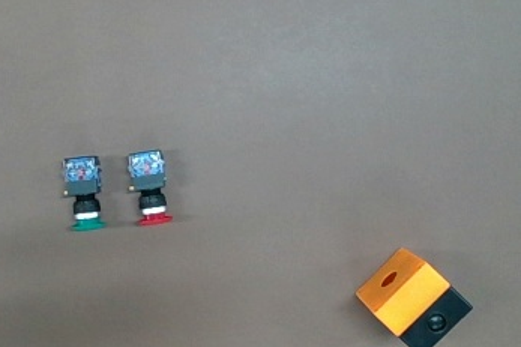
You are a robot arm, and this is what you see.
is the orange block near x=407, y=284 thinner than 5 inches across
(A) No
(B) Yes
(B)
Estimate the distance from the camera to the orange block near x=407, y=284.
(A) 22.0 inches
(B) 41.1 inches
(A)
